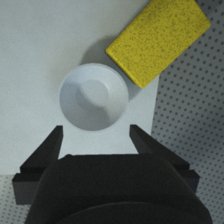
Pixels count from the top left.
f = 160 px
Estimate the vertical offset, in the gripper's own frame, from the end-effector axis to the sponge. No need to be exact. Reply in plain English. About 0.08 m up.
Do you need to move left to be aligned with the sponge? Reply YES or NO. NO
What's the depth of the bowl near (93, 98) in this frame? No need to be exact. Reply in plain English. 0.25 m.
How much approach distance remains between the fingertips and the sponge? No need to be exact. Reply in plain English. About 0.08 m along the axis.
